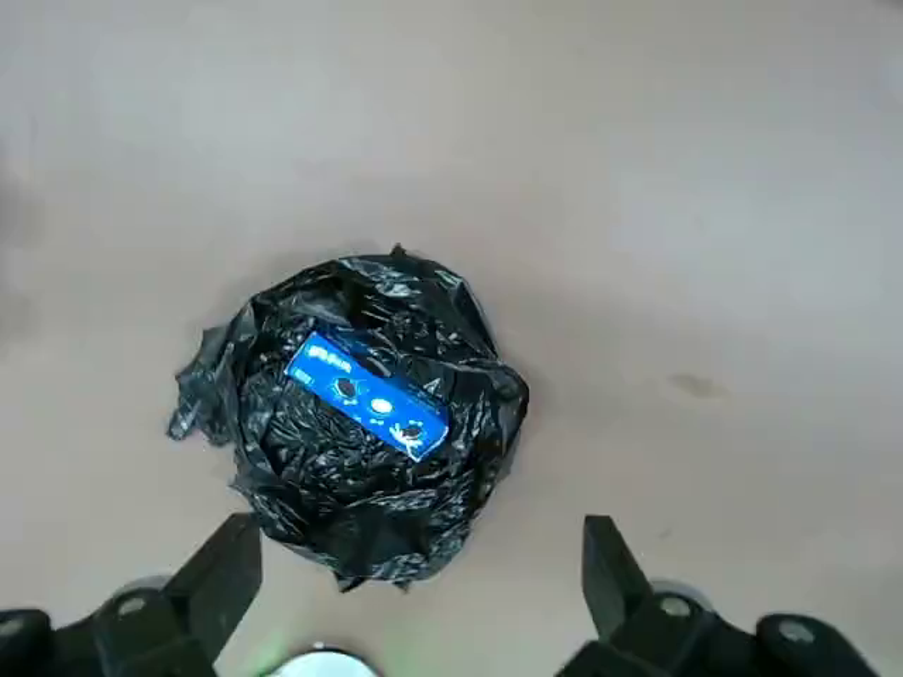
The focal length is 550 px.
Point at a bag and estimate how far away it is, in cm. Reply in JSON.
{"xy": [343, 494], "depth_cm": 65.4}
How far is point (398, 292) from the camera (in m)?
0.53
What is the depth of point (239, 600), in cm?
12.8
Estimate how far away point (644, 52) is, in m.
0.56
